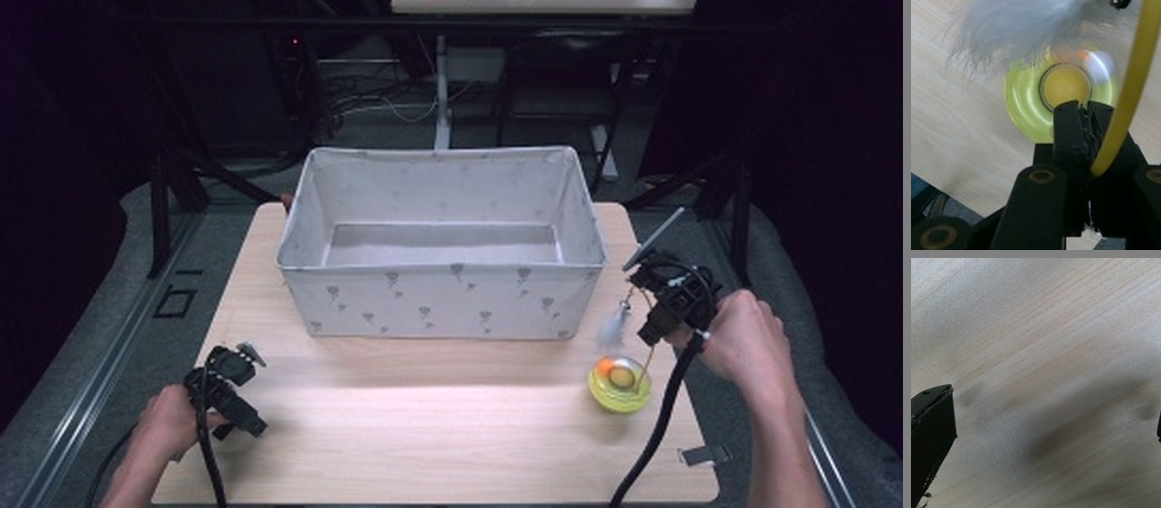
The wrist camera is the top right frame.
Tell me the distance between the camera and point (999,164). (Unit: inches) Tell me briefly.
About 12.0in.
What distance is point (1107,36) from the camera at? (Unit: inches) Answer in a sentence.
It's roughly 10.7in from the lens.
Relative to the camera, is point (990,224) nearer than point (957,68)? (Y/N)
Y
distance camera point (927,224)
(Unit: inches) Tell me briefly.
2.5in, roughly.
